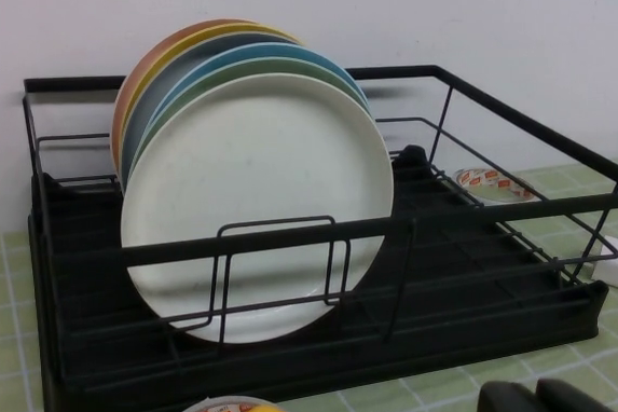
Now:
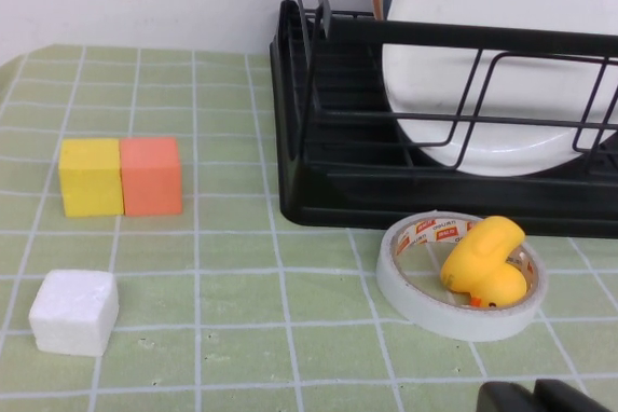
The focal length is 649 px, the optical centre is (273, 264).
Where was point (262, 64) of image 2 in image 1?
[20, 242]
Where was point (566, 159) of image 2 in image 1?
[323, 312]
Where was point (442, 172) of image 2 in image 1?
[207, 359]
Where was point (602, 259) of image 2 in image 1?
[369, 409]
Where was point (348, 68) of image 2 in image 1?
[110, 239]
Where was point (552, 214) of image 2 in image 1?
[317, 375]
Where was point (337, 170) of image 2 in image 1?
[97, 383]
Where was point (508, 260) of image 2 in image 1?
out of view
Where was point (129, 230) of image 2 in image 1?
out of view
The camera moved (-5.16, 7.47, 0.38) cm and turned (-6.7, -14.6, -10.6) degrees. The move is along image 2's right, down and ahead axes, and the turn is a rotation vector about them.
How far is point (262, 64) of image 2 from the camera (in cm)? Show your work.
Same point in image 1: (20, 242)
Lens distortion: small
Without the rotation = (20, 242) rotated by (6.7, 14.6, 10.6) degrees = (209, 140)
Disparity in y = 140 − 64 = 76 px
Pixels from centre = 140 − 264 = -124 px
Depth = (focal length × move down − pixels from centre × move ahead) ÷ disparity = (649 × 7.47 − (-124) × 0.38) ÷ 76 = (4848.03 − (-47.12)) ÷ 76 = 4895.15 ÷ 76 = 64.4 cm
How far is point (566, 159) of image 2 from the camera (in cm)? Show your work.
Same point in image 1: (323, 312)
Lens distortion: small
Without the rotation = (323, 312) rotated by (6.7, 14.6, 10.6) degrees = (492, 261)
Disparity in y = 261 − 159 = 102 px
Pixels from centre = 261 − 264 = -3 px
Depth = (focal length × move down − pixels from centre × move ahead) ÷ disparity = (649 × 7.47 − (-3) × 0.38) ÷ 102 = (4848.03 − (-1.14)) ÷ 102 = 4849.17 ÷ 102 = 47.5 cm
